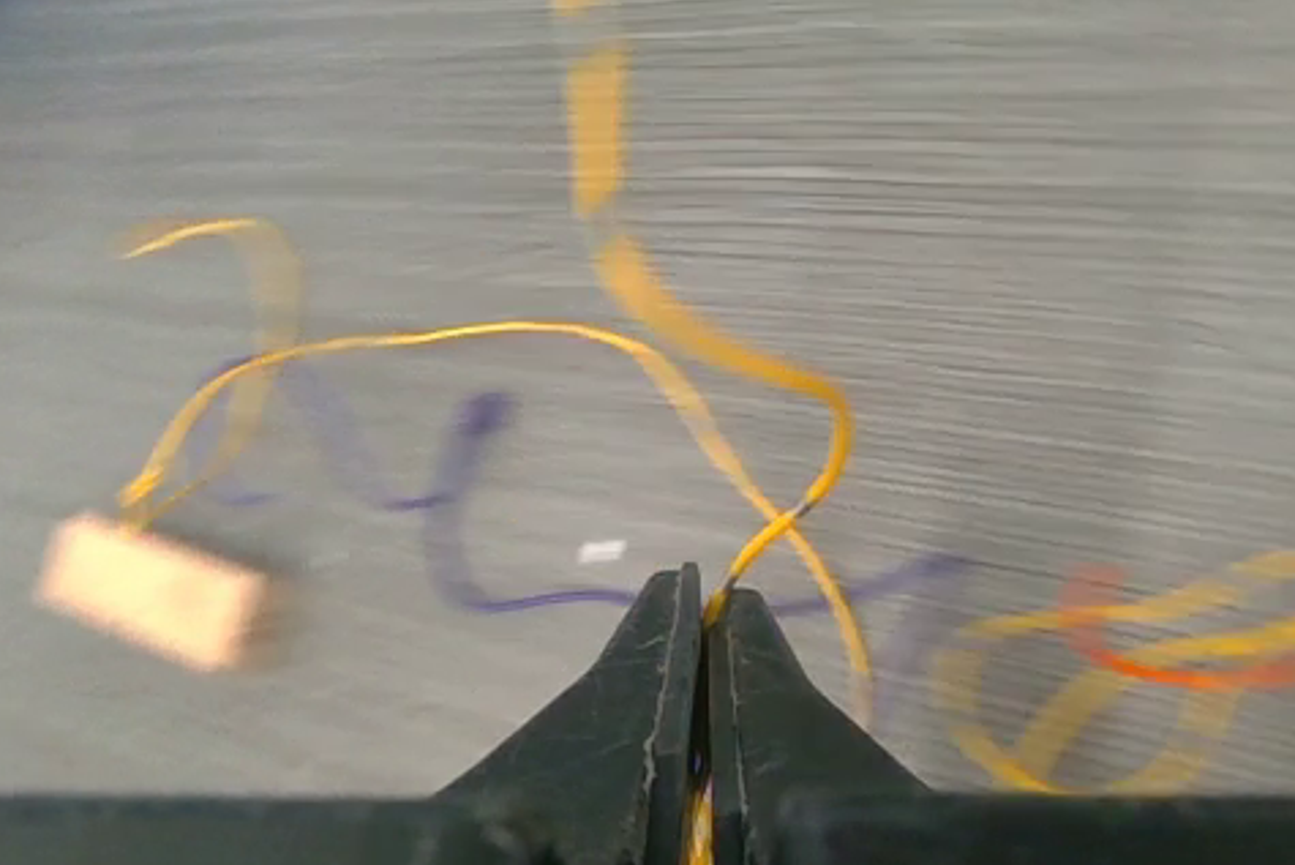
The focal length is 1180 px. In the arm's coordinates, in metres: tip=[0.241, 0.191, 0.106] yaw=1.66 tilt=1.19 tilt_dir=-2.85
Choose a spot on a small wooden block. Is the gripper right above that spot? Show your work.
Small wooden block: at (178, 598)
Spot straight below the gripper: (924, 675)
Error right in the image ≈ -0.192 m
Error up in the image ≈ 0.024 m
Image right, in the arm's axes = (cos(yaw), sin(yaw)) = (cos(1.66), sin(1.66)) = (-0.089, 0.996)
Image up, in the arm's axes = (-sin(yaw), cos(yaw)) = (-0.996, -0.089)
Move = error right × image right + error up × image up = -0.192 × (-0.089, 0.996) + 0.024 × (-0.996, -0.089) = (-0.007, -0.193) m
Goal = tip + move = (0.241, 0.191) + (-0.007, -0.193) = (0.234, -0.002) m
Length of the move = √((-0.007)² + (-0.193)²) = 0.193 m
Lined up (within 0.02 m)? 0.193 ≥ 0.02, so no
